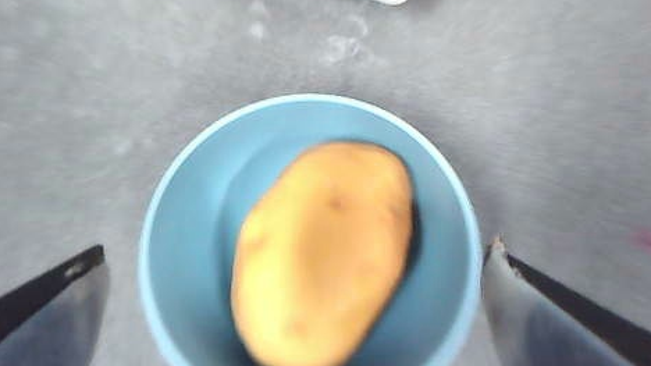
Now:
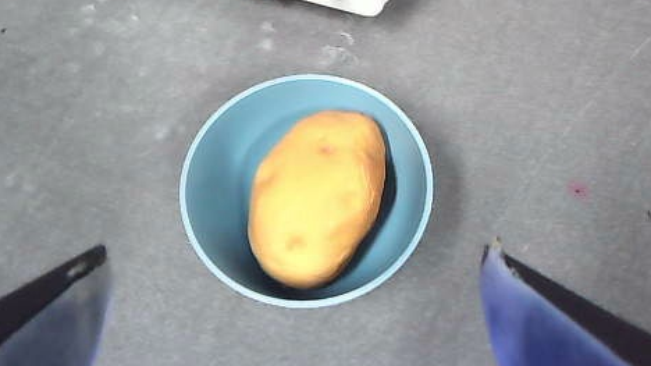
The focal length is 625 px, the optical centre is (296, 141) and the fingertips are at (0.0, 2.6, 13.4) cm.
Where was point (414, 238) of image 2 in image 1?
[452, 330]
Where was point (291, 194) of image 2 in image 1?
[290, 264]
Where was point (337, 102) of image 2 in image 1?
[351, 129]
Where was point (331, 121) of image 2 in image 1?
[344, 164]
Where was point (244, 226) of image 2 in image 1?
[226, 285]
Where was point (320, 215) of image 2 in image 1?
[329, 294]
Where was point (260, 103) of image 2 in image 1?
[251, 126]
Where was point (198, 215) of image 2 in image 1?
[166, 267]
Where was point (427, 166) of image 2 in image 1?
[469, 224]
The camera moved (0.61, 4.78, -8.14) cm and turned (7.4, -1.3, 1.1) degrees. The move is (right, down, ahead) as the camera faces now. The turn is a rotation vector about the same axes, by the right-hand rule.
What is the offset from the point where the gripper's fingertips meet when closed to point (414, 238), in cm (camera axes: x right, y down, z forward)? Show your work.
In image 1: (452, 330)
Lens distortion: small
With the camera's turn undone = (452, 330) rotated by (-7.4, 1.3, -1.1) degrees = (480, 420)
Parallax in y = 420 - 238 = 182 px
Pixels from centre = 420 - 141 = 279 px
Depth = (focal length * move down - pixels from centre * move ahead) / parallax = (625 * 4.78 - 279 * (-8.14)) / 182 = (2987.5 - (-2271.06)) / 182 = 5258.56 / 182 = 28.9 cm
Right of the camera = (x - centre x) * depth / focal length = (414 - 296) * 28.9 / 625 = 5.5 cm
Down from the camera = (y - centre y) * depth / focal length = (238 - 141) * 28.9 / 625 = 4.5 cm
From the fingertips = (right, down, depth) - fingertips = (5.5, 4.5, 28.9) - (0.0, 2.6, 13.4) = (5.5, 1.9, 15.5) cm
Between the fingers? no
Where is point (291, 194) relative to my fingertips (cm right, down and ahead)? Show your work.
In image 1: (290, 264)
Lens distortion: small
With the camera's turn undone = (290, 264) rotated by (-7.4, 1.3, -1.1) degrees = (307, 351)
Parallax in y = 351 - 194 = 157 px
Pixels from centre = 351 - 141 = 210 px
Depth = (focal length * move down - pixels from centre * move ahead) / parallax = (625 * 4.78 - 210 * (-8.14)) / 157 = (2987.5 - (-1709.4)) / 157 = 4696.9 / 157 = 29.9 cm
Right of the camera = (x - centre x) * depth / focal length = (291 - 296) * 29.9 / 625 = -0.2 cm
Down from the camera = (y - centre y) * depth / focal length = (194 - 141) * 29.9 / 625 = 2.5 cm
From the fingertips = (right, down, depth) - fingertips = (-0.2, 2.5, 29.9) - (0.0, 2.6, 13.4) = (-0.2, -0.1, 16.5) cm
Between the fingers? no
